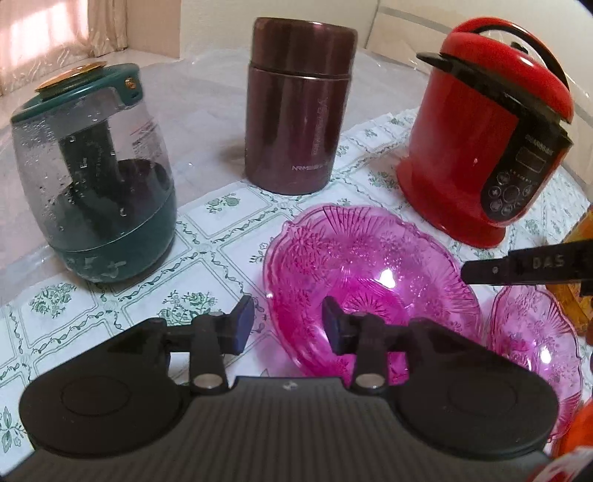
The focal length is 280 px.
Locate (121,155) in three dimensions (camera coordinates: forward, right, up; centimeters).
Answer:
(14.8, -10.8, 5.0)

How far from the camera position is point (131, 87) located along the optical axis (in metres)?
0.137

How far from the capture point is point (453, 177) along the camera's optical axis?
275 mm

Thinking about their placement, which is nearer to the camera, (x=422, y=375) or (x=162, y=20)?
(x=422, y=375)

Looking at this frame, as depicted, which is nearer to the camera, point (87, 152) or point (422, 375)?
point (422, 375)

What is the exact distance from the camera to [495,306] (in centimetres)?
19.6

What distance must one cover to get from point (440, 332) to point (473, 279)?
0.337ft

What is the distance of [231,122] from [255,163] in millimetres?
167

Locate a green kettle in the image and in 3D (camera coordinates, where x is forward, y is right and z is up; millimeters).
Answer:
(96, 185), at (142, -122, 31)

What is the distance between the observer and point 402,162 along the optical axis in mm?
399

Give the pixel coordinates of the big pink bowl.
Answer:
[371,267]

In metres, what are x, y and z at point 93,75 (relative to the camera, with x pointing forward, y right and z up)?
(0.124, -0.128, 0.104)

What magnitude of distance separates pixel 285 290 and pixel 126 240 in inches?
4.70

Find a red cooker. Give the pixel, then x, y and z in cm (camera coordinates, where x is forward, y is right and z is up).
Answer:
(486, 148), at (22.8, 20.8, 9.1)

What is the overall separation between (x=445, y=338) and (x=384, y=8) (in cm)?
193.1

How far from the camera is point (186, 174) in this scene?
1.051 feet

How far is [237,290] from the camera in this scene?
22.1 centimetres

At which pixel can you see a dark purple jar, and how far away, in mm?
[297,111], 261 mm

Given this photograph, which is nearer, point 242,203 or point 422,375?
point 422,375

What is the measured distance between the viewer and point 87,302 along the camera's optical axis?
0.602ft

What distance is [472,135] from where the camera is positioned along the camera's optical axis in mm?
234
